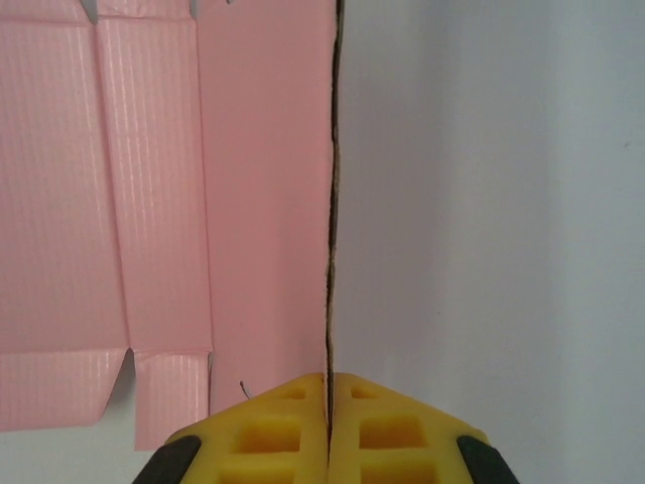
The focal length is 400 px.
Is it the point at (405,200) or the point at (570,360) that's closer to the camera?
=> point at (405,200)
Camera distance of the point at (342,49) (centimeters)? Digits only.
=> 22.3
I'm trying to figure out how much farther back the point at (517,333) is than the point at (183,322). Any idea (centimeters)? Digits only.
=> 5.6
